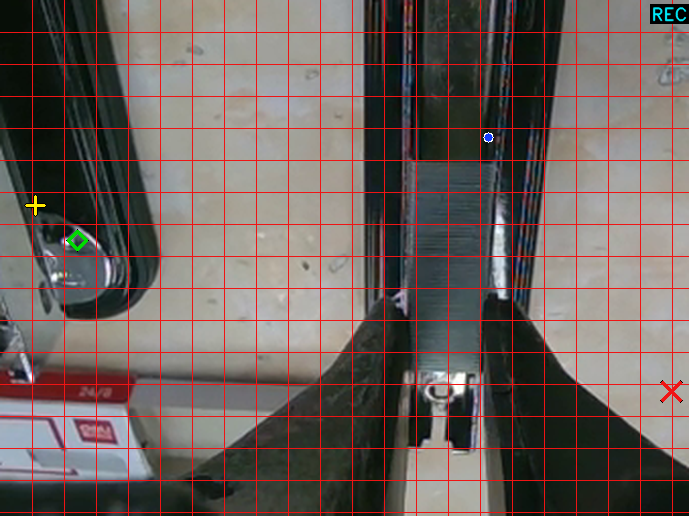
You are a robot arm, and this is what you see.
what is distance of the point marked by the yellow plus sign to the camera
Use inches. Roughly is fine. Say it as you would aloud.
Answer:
Seven inches
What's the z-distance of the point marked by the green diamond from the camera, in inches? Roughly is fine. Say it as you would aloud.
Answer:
Eight inches
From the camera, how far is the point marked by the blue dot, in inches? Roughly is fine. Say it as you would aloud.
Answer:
Five inches
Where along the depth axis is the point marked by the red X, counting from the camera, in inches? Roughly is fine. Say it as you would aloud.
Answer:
Eight inches
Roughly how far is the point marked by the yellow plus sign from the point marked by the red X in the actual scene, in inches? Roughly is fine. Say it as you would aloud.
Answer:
Six inches
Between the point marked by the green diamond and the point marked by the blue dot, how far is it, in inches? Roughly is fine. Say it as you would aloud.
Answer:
Four inches
